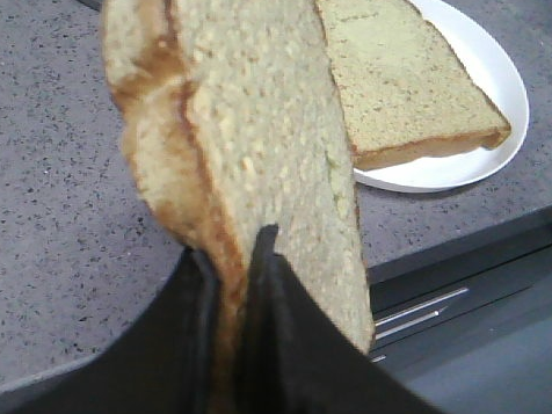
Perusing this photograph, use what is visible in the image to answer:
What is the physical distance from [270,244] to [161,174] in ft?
0.091

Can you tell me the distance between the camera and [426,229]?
338 mm

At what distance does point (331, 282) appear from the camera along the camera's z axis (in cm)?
16.1

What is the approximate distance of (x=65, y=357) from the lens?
0.854ft

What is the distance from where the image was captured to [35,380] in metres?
0.253

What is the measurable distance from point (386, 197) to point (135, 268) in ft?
0.498

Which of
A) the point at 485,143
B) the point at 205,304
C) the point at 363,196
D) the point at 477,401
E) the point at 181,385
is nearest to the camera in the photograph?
the point at 181,385

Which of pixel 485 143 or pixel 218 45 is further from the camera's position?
pixel 485 143

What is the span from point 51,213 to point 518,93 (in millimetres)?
304

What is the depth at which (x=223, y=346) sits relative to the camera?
111 millimetres

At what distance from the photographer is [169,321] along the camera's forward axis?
0.089 m

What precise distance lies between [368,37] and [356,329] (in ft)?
0.844

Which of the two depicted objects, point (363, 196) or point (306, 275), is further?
point (363, 196)

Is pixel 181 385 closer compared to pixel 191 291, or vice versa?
pixel 181 385

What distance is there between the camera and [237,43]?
0.123 meters

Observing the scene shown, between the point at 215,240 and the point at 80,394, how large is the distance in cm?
4.7

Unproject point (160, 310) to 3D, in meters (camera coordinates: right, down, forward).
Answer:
(-0.019, 0.017, 0.093)

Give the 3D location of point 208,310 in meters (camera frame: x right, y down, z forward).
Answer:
(-0.012, 0.018, 0.101)

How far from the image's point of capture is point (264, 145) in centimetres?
12.9

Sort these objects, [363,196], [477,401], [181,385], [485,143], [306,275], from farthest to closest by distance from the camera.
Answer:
[477,401] > [485,143] > [363,196] > [306,275] > [181,385]

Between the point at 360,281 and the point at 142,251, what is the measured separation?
147 mm

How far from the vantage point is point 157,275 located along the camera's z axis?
28.9 centimetres

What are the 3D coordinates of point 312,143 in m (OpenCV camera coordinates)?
(0.010, -0.017, 0.156)
